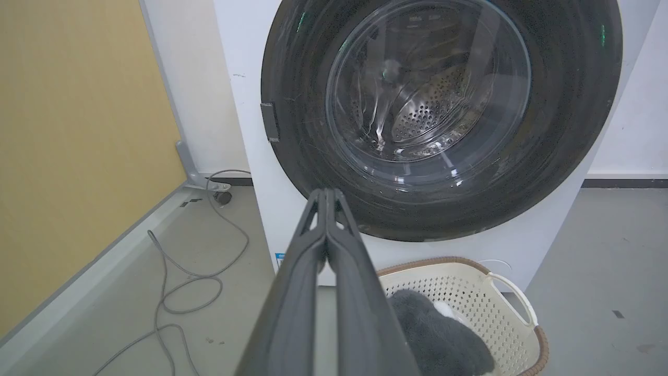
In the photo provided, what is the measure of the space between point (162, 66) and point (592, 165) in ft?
5.49

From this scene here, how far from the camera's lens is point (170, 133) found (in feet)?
3.26

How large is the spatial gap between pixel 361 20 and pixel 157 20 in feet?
2.89

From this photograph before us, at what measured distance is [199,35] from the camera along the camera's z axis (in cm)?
87.6

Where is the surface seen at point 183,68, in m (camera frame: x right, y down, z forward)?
(-0.553, -0.415, 0.938)

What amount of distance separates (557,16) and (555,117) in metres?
0.13

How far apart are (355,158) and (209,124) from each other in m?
0.80

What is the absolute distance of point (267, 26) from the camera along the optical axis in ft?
1.20

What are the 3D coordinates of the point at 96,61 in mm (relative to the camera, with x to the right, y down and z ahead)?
(-667, -334, 691)

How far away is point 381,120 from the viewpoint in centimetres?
47.0

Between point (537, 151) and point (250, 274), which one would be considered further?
point (250, 274)

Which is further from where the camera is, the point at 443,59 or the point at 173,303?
the point at 173,303

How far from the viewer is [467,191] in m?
0.44

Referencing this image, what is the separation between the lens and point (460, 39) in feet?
1.23

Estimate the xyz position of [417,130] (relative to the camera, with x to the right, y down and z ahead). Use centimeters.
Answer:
(15.8, -9.1, 47.3)

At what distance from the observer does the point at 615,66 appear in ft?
1.00

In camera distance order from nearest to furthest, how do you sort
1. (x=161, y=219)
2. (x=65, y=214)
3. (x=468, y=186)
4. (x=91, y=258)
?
(x=468, y=186) < (x=65, y=214) < (x=91, y=258) < (x=161, y=219)

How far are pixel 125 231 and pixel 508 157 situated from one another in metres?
1.07

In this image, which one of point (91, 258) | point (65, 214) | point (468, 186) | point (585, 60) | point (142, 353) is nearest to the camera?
point (585, 60)

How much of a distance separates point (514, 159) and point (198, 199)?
1144 millimetres

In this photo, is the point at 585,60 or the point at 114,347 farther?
the point at 114,347

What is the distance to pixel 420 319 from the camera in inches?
19.09

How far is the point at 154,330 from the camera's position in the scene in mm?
613
